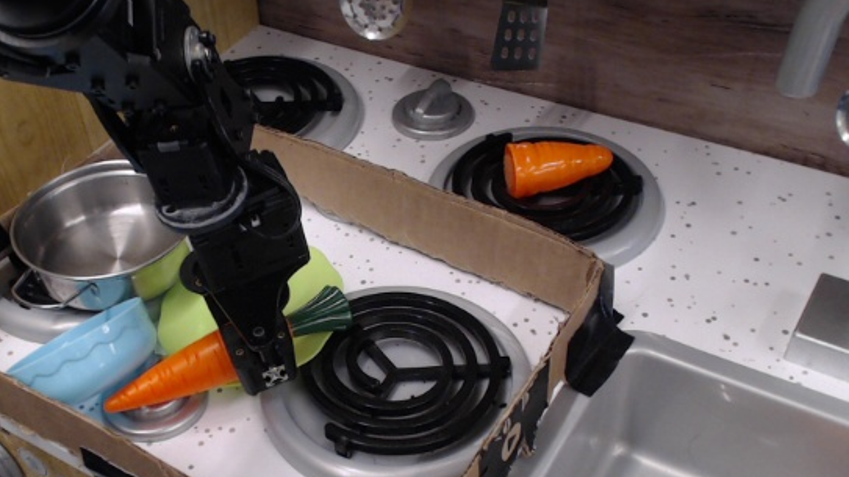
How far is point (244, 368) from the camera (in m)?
0.41
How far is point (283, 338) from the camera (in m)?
0.41
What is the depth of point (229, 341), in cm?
41.1
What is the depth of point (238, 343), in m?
0.41
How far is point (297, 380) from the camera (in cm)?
44.3
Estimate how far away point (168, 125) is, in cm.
35.7
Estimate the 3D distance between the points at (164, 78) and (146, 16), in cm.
2.0
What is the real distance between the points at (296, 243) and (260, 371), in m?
0.06
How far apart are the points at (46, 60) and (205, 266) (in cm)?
11.9
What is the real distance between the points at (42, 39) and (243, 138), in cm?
11.6
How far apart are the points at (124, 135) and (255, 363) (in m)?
0.11
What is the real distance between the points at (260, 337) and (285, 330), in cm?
2.2
